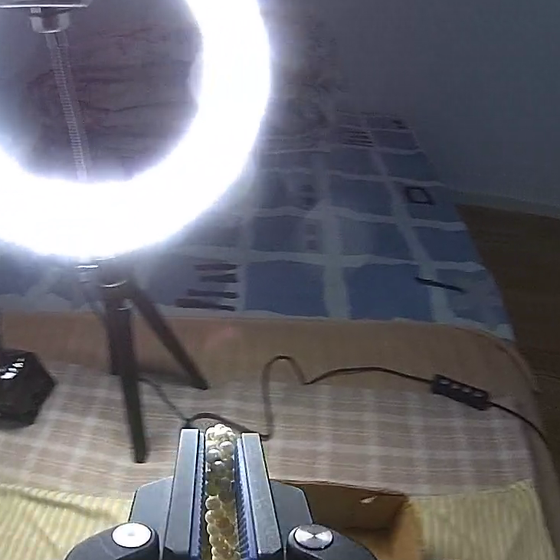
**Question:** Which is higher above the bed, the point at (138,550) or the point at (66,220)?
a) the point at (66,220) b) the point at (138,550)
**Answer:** b)

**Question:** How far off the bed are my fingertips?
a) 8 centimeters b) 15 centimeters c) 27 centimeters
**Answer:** c)

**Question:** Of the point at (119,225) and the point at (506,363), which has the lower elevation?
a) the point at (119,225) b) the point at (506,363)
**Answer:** b)

